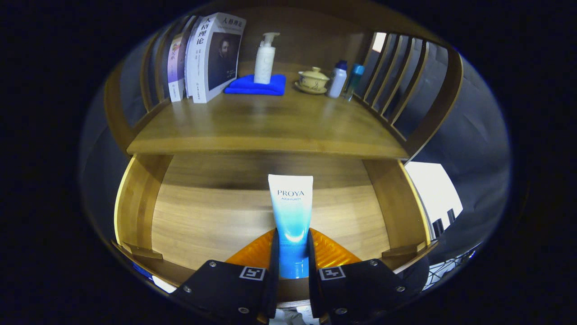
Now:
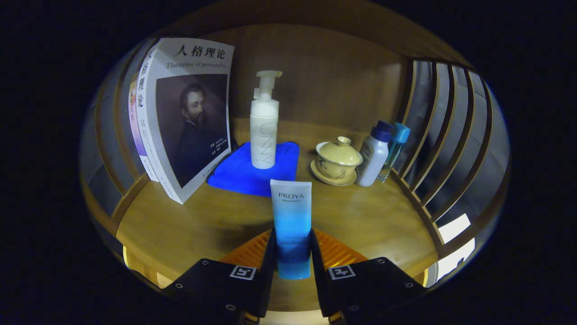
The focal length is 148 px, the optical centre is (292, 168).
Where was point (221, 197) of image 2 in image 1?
[235, 98]
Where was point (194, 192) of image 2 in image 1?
[213, 98]
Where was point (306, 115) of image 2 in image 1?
[290, 59]
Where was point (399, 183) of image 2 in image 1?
[361, 103]
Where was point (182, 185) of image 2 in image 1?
[209, 89]
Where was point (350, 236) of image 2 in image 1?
[323, 114]
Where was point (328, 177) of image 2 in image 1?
[306, 88]
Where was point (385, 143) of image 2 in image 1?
[344, 70]
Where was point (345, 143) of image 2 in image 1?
[317, 69]
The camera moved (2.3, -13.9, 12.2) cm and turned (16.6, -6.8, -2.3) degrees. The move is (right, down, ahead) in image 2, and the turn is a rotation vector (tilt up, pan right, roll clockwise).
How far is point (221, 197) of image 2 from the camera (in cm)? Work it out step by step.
Match in image 1: (235, 98)
Lens distortion: too large to triangulate
Estimated depth ≈ 19.4 cm
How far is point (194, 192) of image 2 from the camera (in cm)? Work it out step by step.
Match in image 1: (213, 98)
Lens distortion: too large to triangulate
Estimated depth ≈ 19.1 cm
